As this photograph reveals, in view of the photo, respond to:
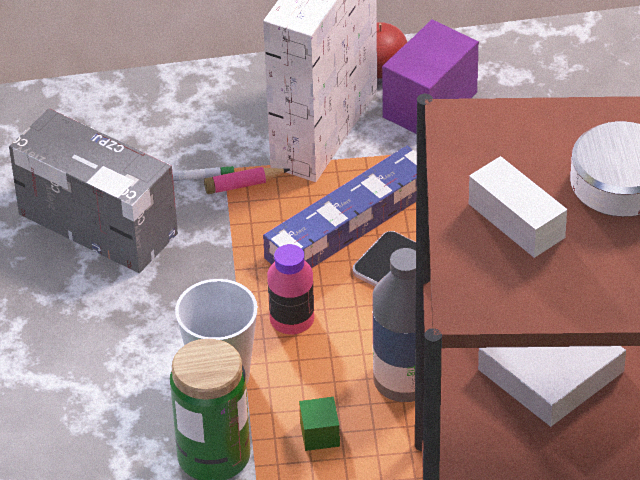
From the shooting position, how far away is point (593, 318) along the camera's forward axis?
2123 mm

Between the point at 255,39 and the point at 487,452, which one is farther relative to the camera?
the point at 255,39

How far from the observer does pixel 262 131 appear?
2.957m

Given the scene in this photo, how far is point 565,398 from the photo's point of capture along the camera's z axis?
2.331 m

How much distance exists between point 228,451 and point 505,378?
34.9cm

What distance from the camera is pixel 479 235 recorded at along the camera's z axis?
2.188 metres

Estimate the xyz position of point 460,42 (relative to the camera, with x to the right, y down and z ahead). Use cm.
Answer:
(15.5, -21.7, 293.3)

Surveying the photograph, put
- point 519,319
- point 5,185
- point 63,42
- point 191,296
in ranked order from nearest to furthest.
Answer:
point 519,319 → point 191,296 → point 5,185 → point 63,42

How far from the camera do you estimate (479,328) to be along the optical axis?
6.950 feet

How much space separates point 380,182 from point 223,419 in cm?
40.9

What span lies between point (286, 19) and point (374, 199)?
0.218 metres

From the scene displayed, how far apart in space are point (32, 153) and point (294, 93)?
11.13 inches

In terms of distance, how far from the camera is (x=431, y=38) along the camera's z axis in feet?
9.640

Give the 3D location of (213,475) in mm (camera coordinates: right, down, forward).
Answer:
(-104, 230, 2605)

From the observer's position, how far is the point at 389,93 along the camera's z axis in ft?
9.620

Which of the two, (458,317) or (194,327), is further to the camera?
(194,327)

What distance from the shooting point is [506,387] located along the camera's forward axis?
2.366 metres

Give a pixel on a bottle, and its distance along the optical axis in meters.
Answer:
(395, 328), 2.605 meters
